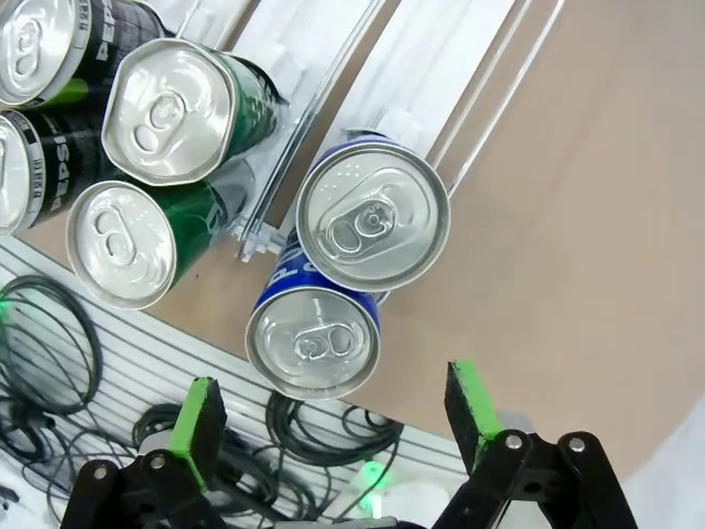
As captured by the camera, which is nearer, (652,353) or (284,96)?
(284,96)

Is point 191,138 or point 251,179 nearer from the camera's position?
point 191,138

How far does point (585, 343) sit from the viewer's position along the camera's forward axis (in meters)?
0.322

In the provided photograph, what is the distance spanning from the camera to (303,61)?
226mm

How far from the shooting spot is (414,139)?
246 mm

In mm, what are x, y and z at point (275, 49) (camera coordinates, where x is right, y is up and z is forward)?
(-47, 133, 208)

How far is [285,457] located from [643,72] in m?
0.636

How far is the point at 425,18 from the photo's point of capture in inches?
8.59

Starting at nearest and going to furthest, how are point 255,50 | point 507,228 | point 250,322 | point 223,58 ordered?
1. point 223,58
2. point 250,322
3. point 255,50
4. point 507,228

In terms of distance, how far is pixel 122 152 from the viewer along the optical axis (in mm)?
118

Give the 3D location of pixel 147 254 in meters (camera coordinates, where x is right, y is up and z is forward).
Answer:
(-0.076, 0.007, 0.133)

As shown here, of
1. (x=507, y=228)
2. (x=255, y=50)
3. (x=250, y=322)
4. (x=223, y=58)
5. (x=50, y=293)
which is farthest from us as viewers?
(x=50, y=293)

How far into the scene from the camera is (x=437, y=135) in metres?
0.249

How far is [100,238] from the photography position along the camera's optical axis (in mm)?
129

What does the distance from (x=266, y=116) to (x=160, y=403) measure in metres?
0.494

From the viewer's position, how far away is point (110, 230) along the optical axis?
12.8cm

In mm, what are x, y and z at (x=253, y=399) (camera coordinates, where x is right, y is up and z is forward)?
(-135, -168, 508)

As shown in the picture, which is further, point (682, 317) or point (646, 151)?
point (682, 317)

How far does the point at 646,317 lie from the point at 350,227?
1.128ft

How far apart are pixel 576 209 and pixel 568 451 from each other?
9.49 inches

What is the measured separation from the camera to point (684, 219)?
0.914ft

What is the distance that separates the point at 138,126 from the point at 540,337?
0.325 meters

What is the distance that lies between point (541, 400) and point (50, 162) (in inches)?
16.12
